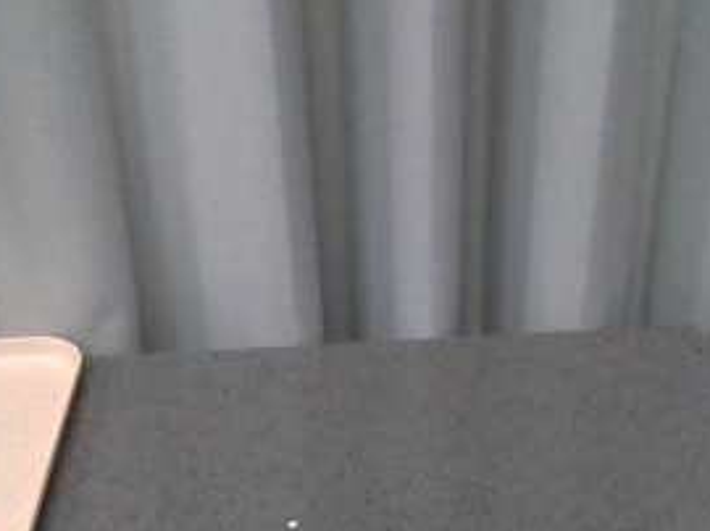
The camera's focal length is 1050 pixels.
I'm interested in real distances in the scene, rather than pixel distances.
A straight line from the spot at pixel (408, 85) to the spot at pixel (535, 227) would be 130 millimeters long.
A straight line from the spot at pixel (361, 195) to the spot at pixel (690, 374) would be 241 millimeters long.
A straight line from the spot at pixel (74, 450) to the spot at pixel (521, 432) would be 260 millimeters long.
